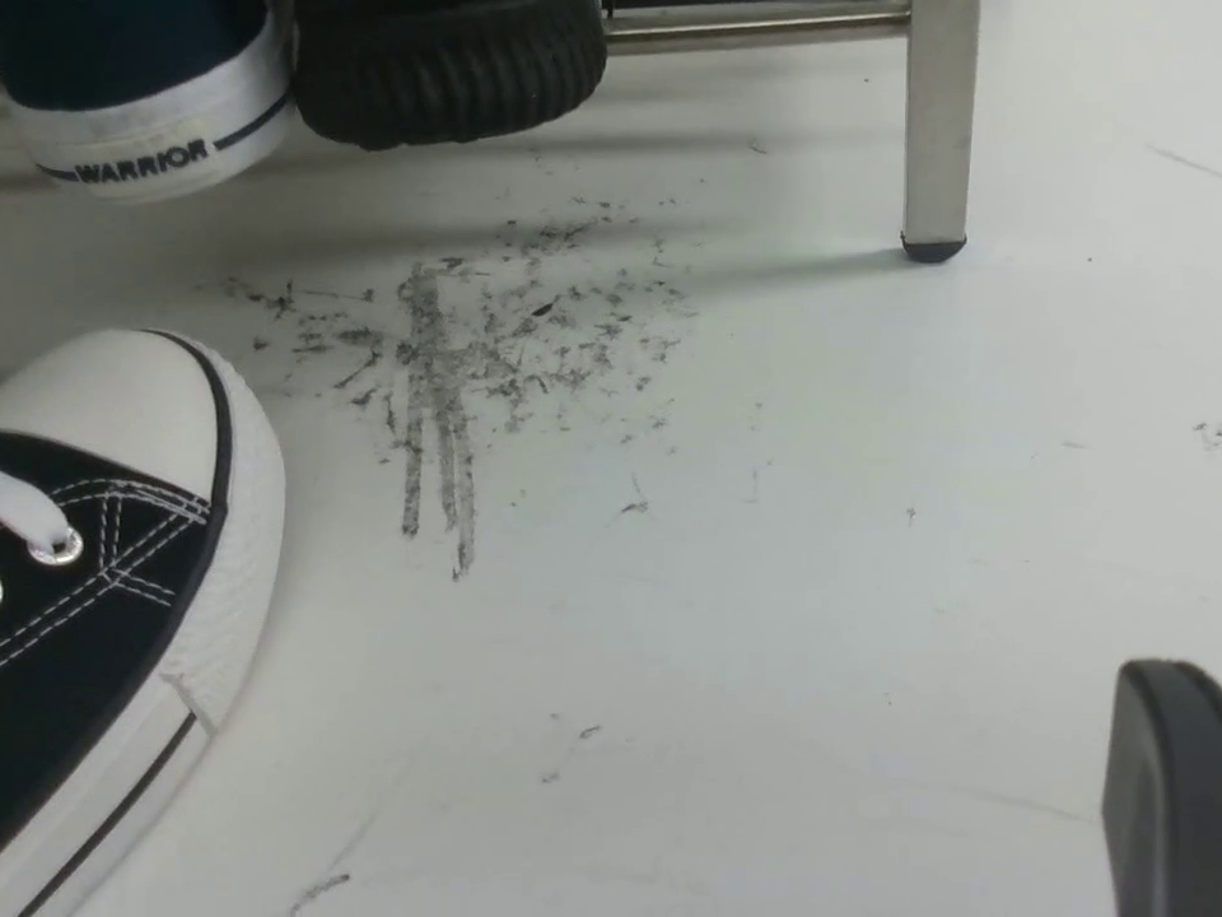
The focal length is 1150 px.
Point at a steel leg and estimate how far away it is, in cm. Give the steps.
Pixel: (941, 78)
Opposite edges: (906, 129), (970, 132)
Size in the image = √((970 − 906)² + (132 − 129)²) = 64 px
Actual size ≈ 2.0 cm
Depth = focal length × actual size / size in the image = 1150 × 2.0 / 64 = 35.9 cm
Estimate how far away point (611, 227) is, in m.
0.417
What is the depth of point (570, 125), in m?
0.476
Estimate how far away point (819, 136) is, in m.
0.458
